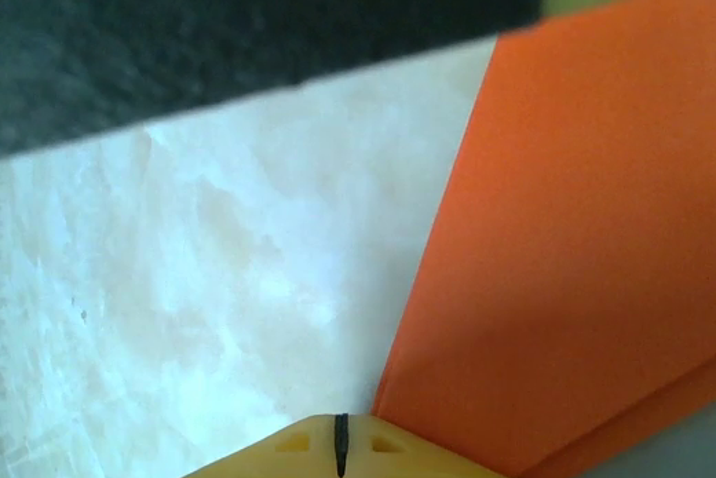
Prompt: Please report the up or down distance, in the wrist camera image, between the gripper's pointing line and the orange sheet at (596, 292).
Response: up by 0.039 m

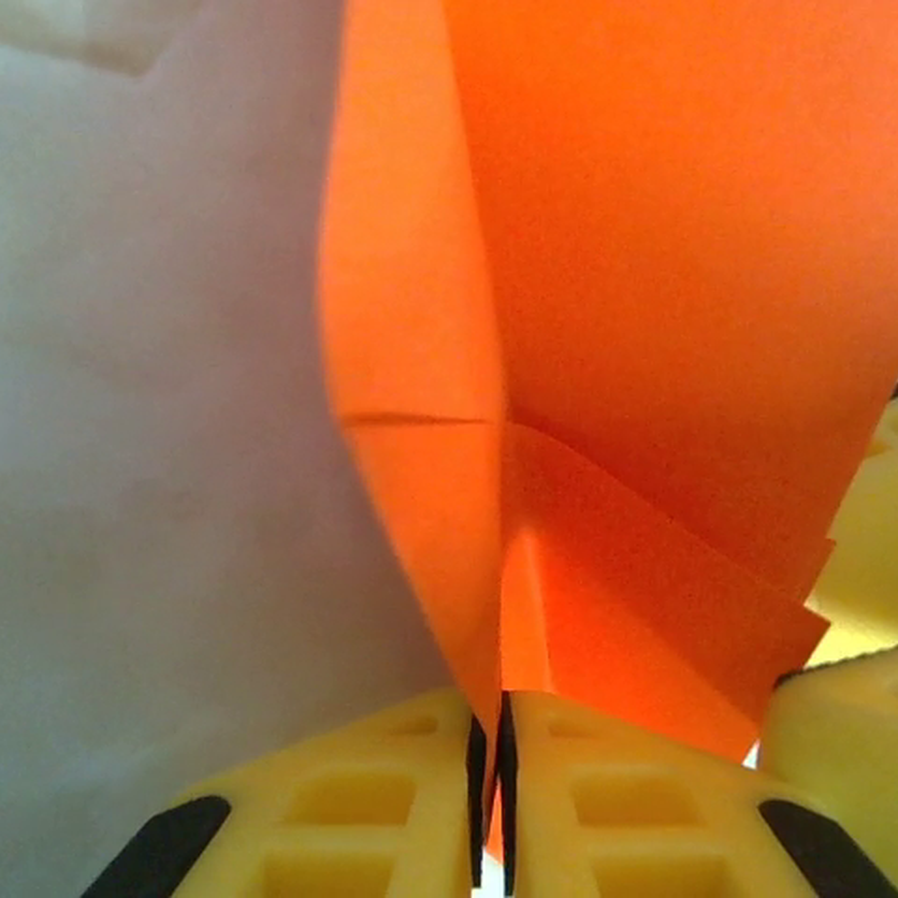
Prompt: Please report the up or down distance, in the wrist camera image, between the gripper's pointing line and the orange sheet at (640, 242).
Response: up by 0.057 m

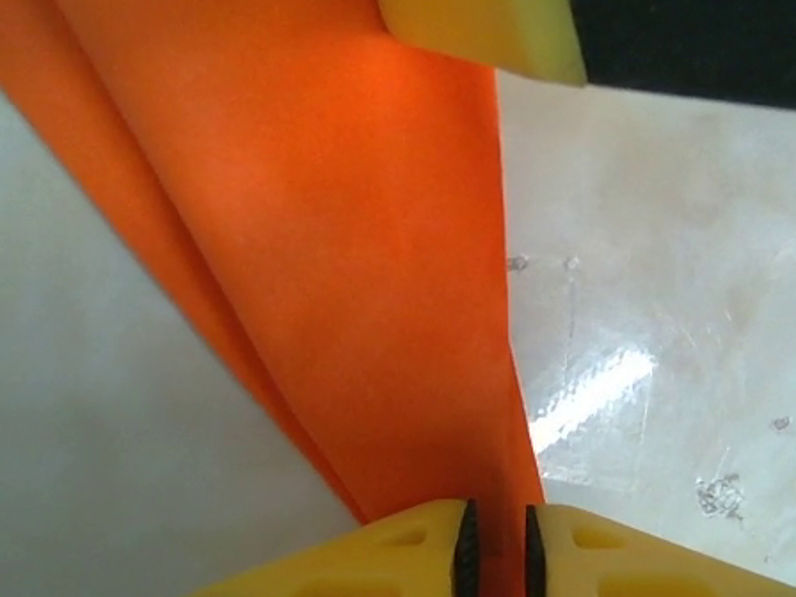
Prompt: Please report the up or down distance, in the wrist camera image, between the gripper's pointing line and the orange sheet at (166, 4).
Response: up by 0.066 m

